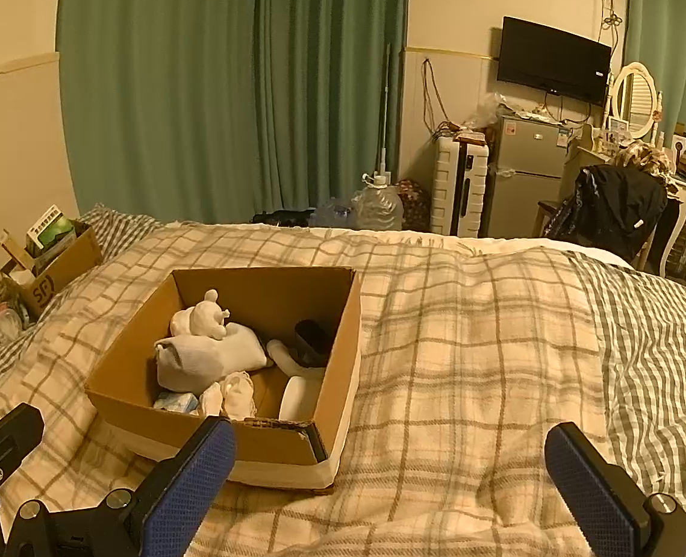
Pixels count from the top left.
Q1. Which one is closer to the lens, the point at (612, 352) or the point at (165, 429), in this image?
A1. The point at (165, 429).

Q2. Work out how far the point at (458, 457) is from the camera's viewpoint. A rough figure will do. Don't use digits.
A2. Twenty-eight centimetres.

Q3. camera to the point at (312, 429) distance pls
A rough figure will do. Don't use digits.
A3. Twenty-three centimetres.

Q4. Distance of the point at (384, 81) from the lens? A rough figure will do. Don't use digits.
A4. One hundred eighty-seven centimetres.

